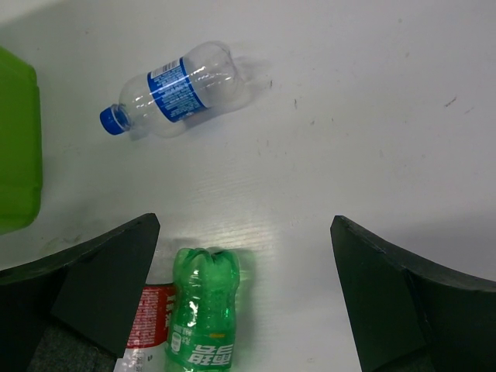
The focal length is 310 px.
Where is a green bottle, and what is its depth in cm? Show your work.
Position in the image: (202, 335)
Opposite edges: (174, 309), (235, 314)
Span in the image = √((235 − 174)² + (314 − 309)²) = 61 px
Physical span ≈ 5.2 cm
Distance from the camera = focal length × physical span ÷ span in the image = 310 × 5.2 ÷ 61 = 26.4 cm
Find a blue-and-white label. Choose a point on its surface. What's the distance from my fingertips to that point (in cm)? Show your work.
Where the fingertips would meet: at (242, 222), depth ≈ 14.9 cm
Blue-and-white label: at (176, 98), depth ≈ 30.0 cm
Ahead = object depth − fingertip depth = 30.0 − 14.9 = 15.1 cm
Right of the fingertips ≈ -7.2 cm
Down from the fingertips ≈ -10.3 cm
Total distance = √(ahead² + right² + down²) = √(15.1² + (-7.2)² + (-10.3)²) = 19.6 cm
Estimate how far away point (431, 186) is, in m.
0.278
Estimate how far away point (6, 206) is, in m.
0.337
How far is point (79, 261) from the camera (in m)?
0.088
